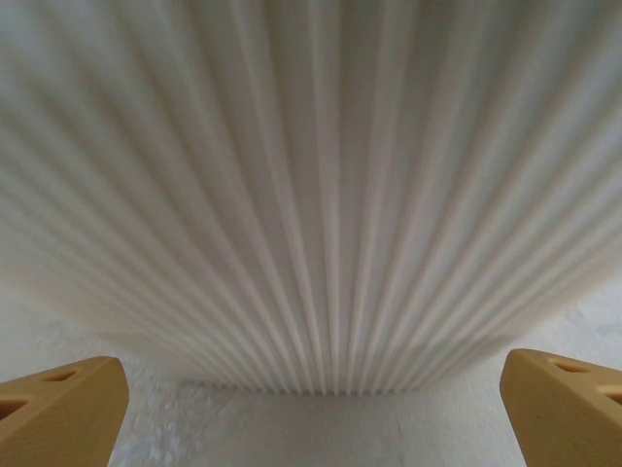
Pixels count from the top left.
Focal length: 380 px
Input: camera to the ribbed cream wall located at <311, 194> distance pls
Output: 6.3 centimeters
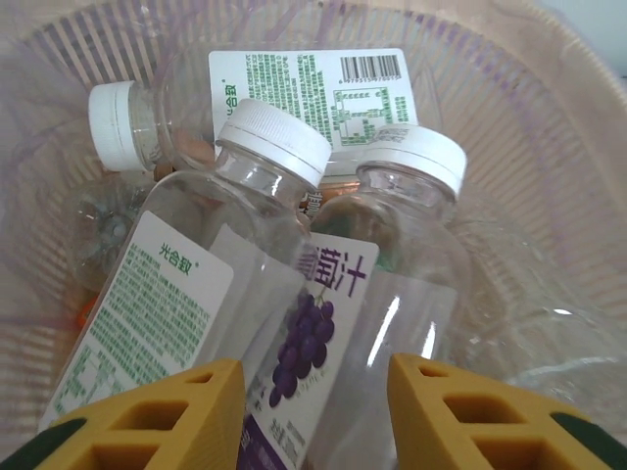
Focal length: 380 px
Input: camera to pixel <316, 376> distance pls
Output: 12.2 centimeters
